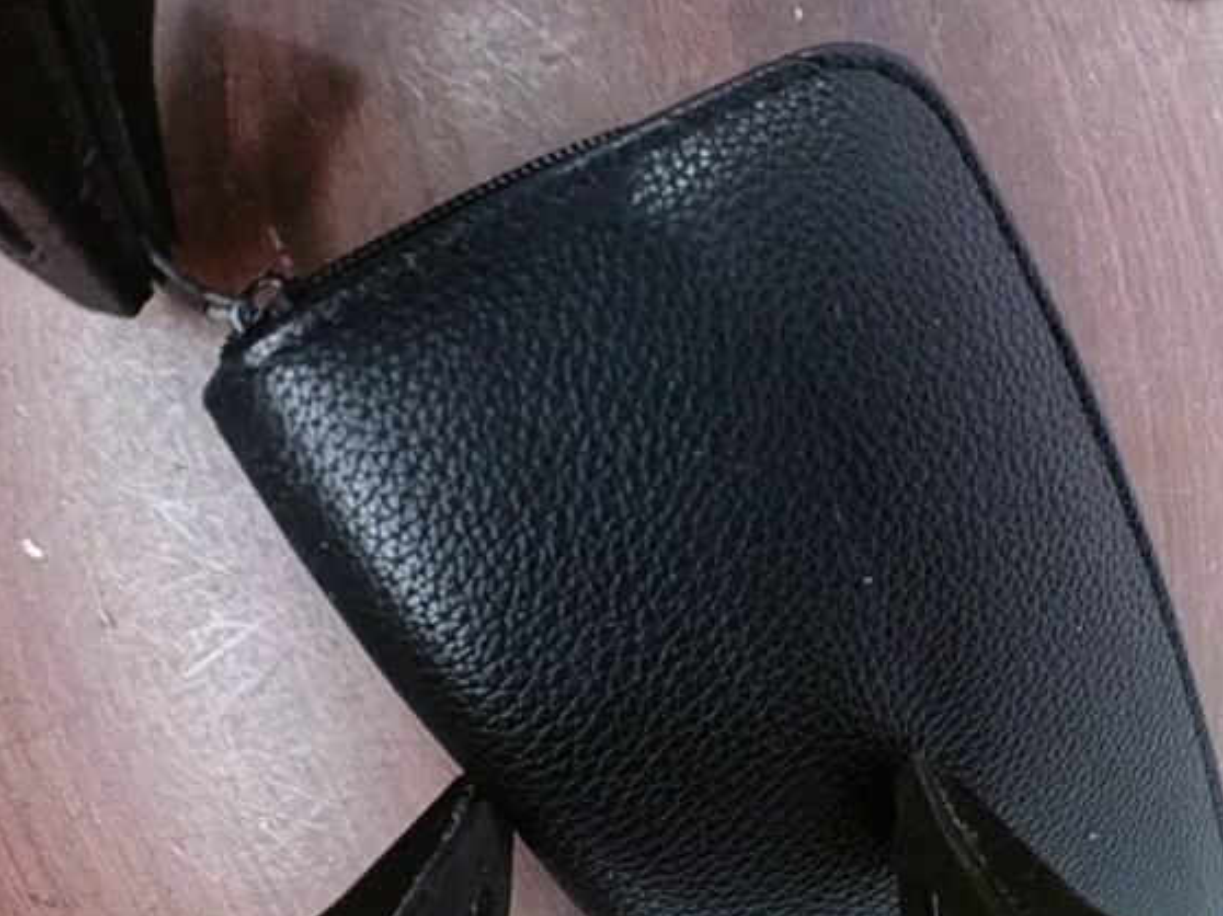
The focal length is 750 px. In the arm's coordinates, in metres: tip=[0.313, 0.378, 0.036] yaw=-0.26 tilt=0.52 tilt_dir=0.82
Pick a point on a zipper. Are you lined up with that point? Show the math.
Zipper: pixel (272, 296)
Spot straight below the gripper: (702, 809)
Gap right in the image ≈ -0.055 m
Gap up in the image ≈ 0.070 m
Image right, in the arm's axes = (cos(yaw), sin(yaw)) = (cos(-0.26), sin(-0.26)) = (0.966, -0.257)
Image up, in the arm's axes = (-sin(yaw), cos(yaw)) = (0.257, 0.966)
Move = gap right × image right + gap up × image up = -0.055 × (0.966, -0.257) + 0.070 × (0.257, 0.966) = (-0.035, 0.082) m
New position = tip + move = (0.313, 0.378) + (-0.035, 0.082) = (0.278, 0.460) m
Distance to move = √((-0.035)² + 0.082²) = 0.089 m
Lined up (within 0.02 m)? 0.089 ≥ 0.02, so no
